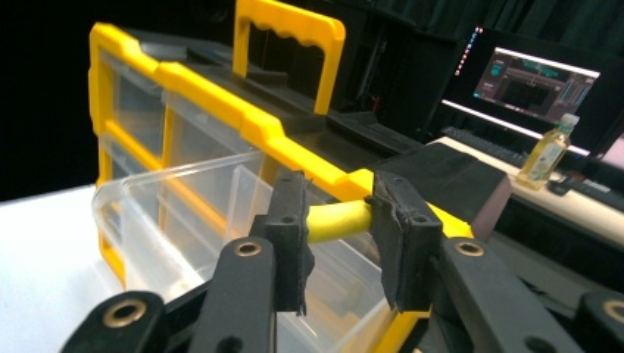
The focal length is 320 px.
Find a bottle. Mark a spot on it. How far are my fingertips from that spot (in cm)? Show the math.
Where the fingertips would meet: at (336, 195), depth: about 11.2 cm
Bottle: at (548, 150), depth: about 95.9 cm
Forward = object depth - fingertip depth = 95.9 - 11.2 = 84.7 cm
Right of the fingertips: about 70.6 cm
Down from the fingertips: about -8.4 cm
Total distance = sqrt(forward^2 + right^2 + down^2) = sqrt(84.7^2 + 70.6^2 + (-8.4)^2) = 110.6 cm
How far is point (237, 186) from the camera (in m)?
0.199
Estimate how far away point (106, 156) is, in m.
0.376
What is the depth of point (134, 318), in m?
0.054
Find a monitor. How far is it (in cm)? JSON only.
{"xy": [533, 81], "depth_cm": 128.0}
